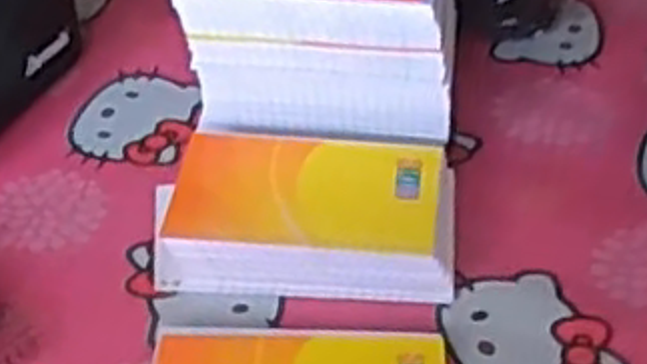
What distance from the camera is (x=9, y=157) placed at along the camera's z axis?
27.06 inches

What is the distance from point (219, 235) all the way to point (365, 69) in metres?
0.117

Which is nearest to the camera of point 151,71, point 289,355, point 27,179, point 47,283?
point 289,355

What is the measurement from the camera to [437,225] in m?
0.595

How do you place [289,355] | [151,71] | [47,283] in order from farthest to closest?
1. [151,71]
2. [47,283]
3. [289,355]

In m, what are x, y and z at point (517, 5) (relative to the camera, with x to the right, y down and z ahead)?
(0.119, -0.108, 0.746)

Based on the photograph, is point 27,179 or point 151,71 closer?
point 27,179

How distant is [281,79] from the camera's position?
638 mm

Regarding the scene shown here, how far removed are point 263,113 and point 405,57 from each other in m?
0.087

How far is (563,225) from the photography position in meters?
0.637

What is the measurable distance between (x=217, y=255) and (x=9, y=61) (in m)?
0.197

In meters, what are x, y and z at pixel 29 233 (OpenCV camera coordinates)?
(-0.155, 0.027, 0.640)

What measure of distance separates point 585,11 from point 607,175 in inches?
5.96

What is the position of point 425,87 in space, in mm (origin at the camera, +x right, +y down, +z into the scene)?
(52, -49, 628)

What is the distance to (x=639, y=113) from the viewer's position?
0.709 meters

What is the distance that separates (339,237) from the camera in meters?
0.583

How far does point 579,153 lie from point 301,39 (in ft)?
0.575

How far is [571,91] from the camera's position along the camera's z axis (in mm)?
728

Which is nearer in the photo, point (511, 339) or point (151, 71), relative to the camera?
point (511, 339)

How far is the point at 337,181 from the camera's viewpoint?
610 millimetres

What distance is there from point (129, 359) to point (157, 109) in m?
0.195

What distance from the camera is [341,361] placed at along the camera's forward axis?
55.3 cm

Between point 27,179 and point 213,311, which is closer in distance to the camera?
point 213,311
